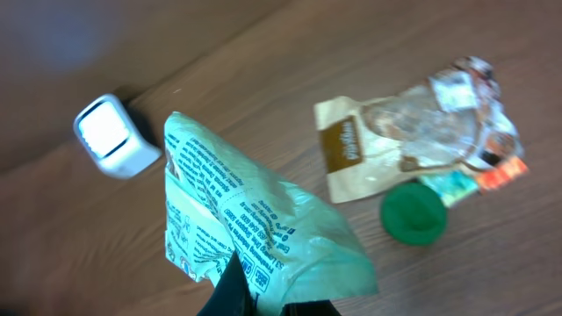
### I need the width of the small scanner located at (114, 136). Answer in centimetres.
About 13.9 centimetres.

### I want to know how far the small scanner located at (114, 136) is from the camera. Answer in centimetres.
About 47.9 centimetres.

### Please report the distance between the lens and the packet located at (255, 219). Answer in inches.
About 3.2 inches.

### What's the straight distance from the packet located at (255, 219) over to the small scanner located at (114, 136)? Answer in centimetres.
About 48.4 centimetres.

